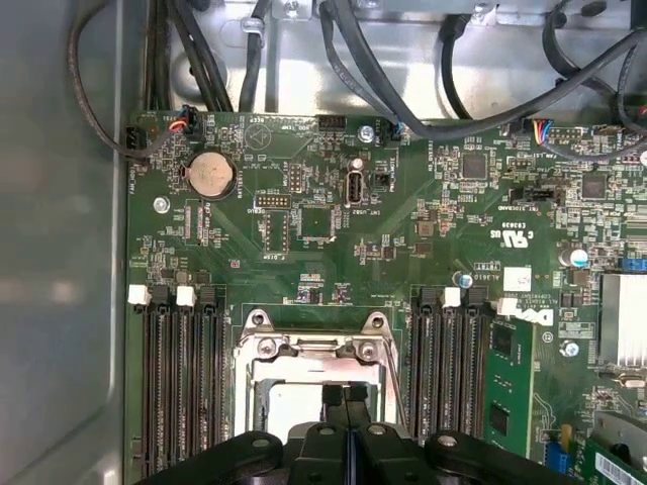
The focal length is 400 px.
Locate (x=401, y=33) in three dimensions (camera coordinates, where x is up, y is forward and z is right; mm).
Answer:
(107, 200, 40)

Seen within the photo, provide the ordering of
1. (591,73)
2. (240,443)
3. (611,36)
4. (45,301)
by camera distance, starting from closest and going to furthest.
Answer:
(240,443)
(45,301)
(591,73)
(611,36)

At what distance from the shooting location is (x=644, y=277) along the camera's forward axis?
18.3 centimetres

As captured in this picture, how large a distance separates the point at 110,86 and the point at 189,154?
4.3 cm

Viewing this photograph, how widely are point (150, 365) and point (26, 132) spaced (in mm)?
110

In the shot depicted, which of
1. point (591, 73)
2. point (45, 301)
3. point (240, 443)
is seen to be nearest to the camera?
point (240, 443)

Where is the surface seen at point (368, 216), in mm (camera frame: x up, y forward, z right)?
(14, 189, 22)

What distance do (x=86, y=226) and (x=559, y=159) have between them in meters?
0.212

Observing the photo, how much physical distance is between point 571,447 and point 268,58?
9.17 inches

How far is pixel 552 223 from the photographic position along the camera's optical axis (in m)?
0.190

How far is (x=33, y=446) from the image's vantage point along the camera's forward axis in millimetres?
132

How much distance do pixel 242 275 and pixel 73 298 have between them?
0.224ft

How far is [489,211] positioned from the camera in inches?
7.46

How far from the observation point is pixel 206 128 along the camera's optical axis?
0.187 m

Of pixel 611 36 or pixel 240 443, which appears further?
pixel 611 36

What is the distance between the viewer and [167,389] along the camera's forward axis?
185mm

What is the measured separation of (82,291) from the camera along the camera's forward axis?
157mm

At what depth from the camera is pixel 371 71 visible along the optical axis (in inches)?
5.36

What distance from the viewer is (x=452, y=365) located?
18.8cm

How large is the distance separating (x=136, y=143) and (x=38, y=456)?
0.125m

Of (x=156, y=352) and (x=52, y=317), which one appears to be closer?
(x=52, y=317)

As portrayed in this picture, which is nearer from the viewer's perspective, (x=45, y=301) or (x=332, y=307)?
(x=45, y=301)

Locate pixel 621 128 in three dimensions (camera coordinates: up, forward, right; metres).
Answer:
(0.056, 0.189, 0.143)
